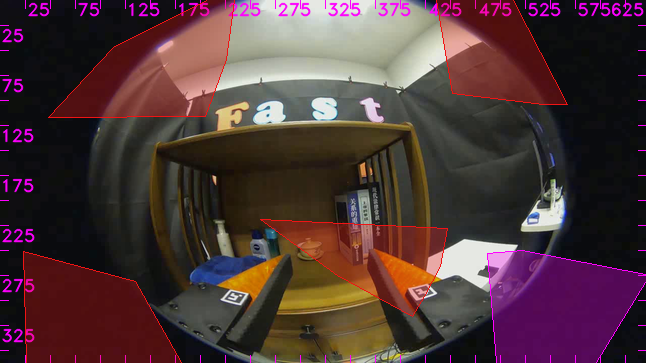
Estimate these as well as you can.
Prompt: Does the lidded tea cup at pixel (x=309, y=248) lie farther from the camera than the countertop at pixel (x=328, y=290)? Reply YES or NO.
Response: YES.

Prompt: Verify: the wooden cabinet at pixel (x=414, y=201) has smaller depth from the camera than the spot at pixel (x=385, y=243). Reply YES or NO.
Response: YES.

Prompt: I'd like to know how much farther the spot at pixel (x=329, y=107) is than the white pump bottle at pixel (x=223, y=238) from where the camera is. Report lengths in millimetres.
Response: 632 mm.

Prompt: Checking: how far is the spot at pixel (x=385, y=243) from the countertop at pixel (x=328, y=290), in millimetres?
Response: 212 mm.

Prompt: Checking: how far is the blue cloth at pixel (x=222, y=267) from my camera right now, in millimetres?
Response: 295 mm.

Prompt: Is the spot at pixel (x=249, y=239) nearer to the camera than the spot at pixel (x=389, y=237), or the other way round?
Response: The spot at pixel (x=389, y=237).

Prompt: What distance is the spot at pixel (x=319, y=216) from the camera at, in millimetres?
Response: 570 mm.

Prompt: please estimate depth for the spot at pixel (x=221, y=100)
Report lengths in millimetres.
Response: 876 mm.

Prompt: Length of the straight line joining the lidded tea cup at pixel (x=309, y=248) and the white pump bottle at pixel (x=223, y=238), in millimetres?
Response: 276 mm.

